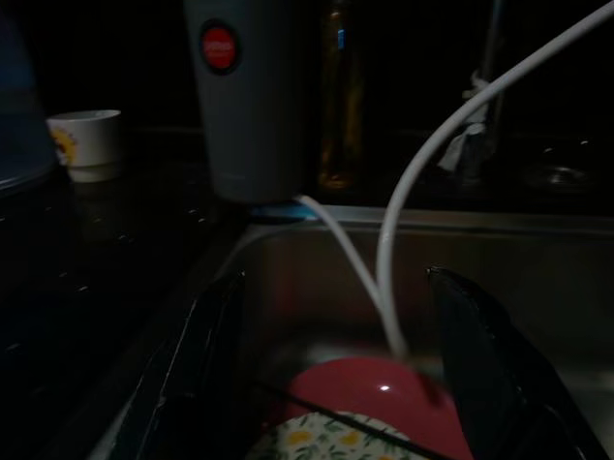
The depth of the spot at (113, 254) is 33.5 cm.
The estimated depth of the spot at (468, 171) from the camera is 45.4 cm.
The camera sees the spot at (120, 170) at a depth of 53.0 cm.
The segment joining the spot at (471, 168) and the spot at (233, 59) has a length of 28.8 cm.
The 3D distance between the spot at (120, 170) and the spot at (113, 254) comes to 23.7 cm.
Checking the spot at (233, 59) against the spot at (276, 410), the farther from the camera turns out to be the spot at (276, 410).
